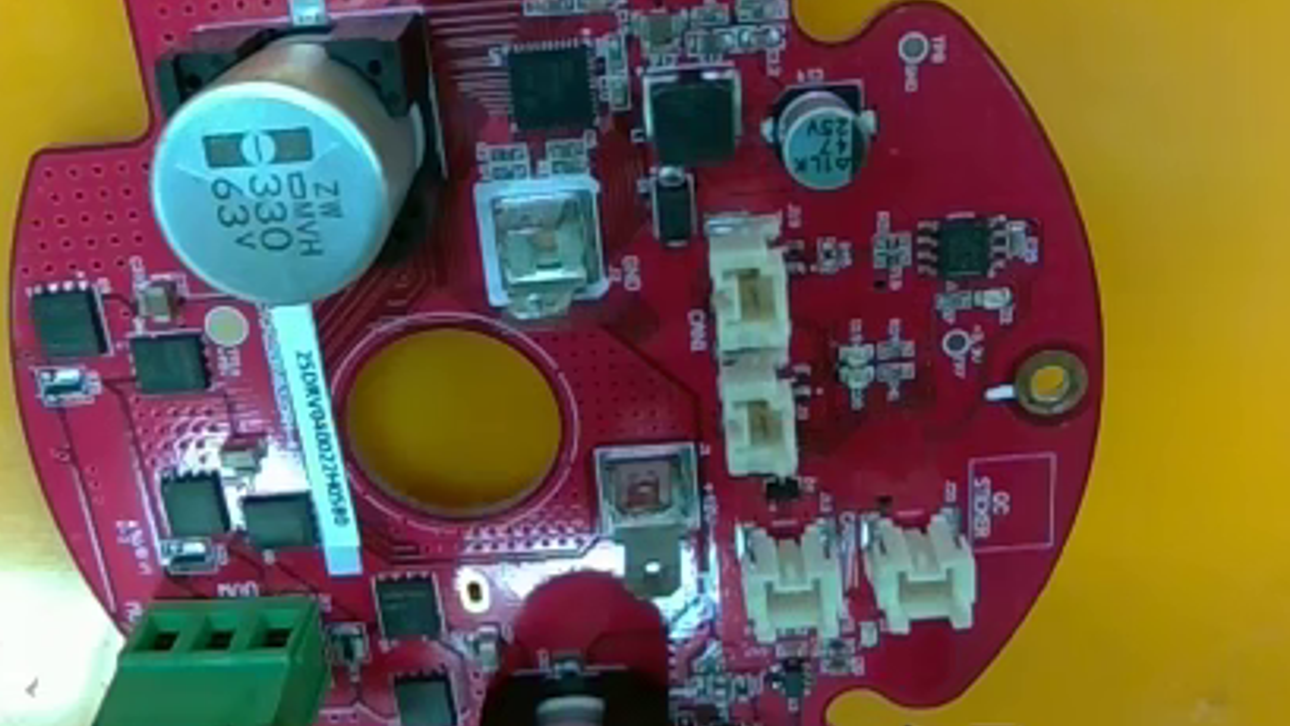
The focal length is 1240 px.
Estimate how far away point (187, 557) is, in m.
0.109
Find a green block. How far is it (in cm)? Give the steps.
Location: (171, 683)
Edges: (101, 703), (326, 675)
Span in the image = sqrt((326 - 101)**2 + (703 - 675)**2) = 227 px
True span ~ 1.8 cm
Distance = focal length * true span / span in the image = 1240 * 1.8 / 227 = 9.8 cm
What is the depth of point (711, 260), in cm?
9.2
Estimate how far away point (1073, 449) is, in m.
0.104
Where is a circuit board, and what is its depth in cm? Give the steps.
Location: (799, 361)
Edges: (19, 391), (1096, 292)
Span in the image = sqrt((1096 - 19)**2 + (391 - 292)**2) = 1082 px
True span ~ 8.9 cm
Distance = focal length * true span / span in the image = 1240 * 8.9 / 1082 = 10.2 cm
